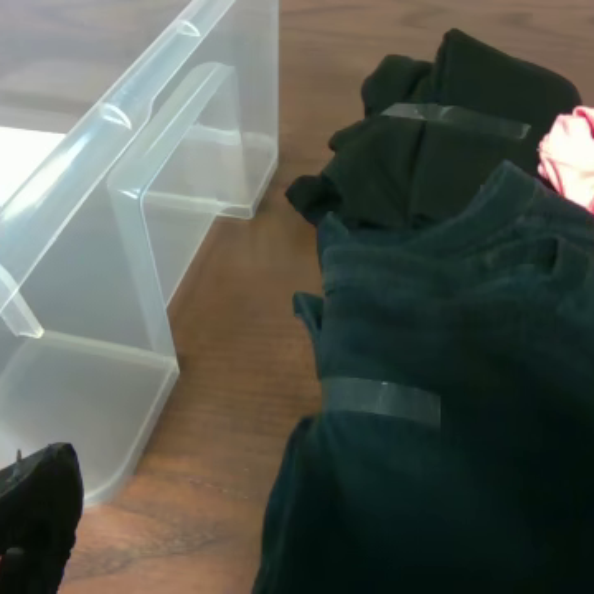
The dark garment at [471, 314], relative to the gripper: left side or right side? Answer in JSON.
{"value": "right"}
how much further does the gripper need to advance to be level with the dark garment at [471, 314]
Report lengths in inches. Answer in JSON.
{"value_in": 4.9}
